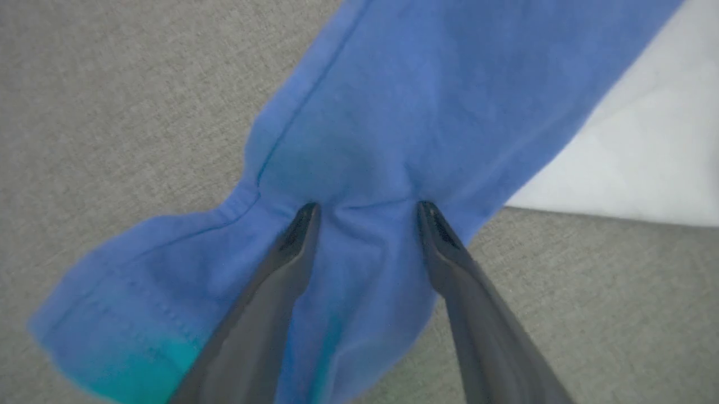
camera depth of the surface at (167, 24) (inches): 4
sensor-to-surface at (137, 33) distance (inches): 4
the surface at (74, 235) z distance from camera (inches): 4
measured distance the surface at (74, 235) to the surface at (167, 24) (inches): 3
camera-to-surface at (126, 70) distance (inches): 4
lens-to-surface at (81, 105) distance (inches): 4
